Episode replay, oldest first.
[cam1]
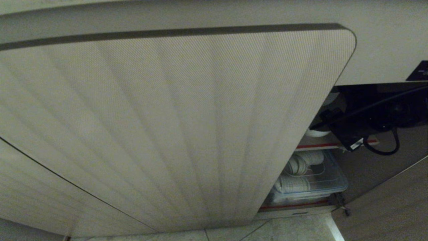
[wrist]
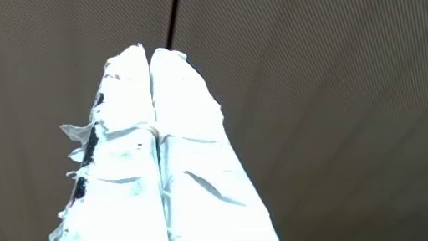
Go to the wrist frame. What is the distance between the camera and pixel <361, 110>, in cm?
~39.8 cm.
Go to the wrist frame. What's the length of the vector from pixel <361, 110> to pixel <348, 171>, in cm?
~10.9 cm.
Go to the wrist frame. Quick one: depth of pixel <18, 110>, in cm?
~33.1 cm.
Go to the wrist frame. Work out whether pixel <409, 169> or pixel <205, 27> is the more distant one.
Pixel <409, 169>.
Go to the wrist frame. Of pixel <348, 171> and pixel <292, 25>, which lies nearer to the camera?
Pixel <292, 25>.
